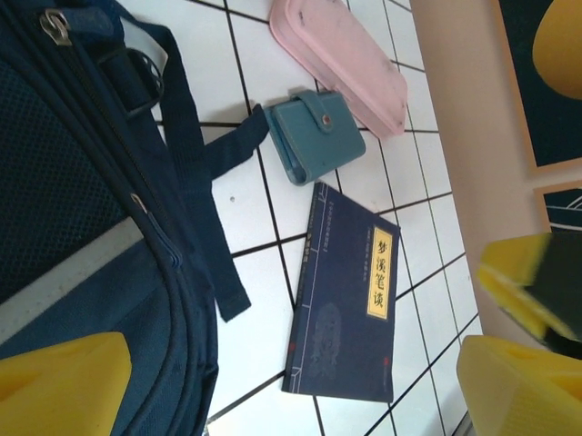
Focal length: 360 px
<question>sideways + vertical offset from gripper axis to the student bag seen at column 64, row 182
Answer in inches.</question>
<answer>Move 3 inches to the left and 1 inch up.</answer>
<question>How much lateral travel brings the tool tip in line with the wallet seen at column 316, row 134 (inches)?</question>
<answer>That's 1 inch to the right.</answer>
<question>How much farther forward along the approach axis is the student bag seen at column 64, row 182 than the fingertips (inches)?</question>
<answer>2 inches forward.</answer>
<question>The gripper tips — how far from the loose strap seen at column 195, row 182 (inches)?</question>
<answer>approx 7 inches</answer>
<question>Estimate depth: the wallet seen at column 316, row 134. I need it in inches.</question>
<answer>It's about 13 inches away.</answer>
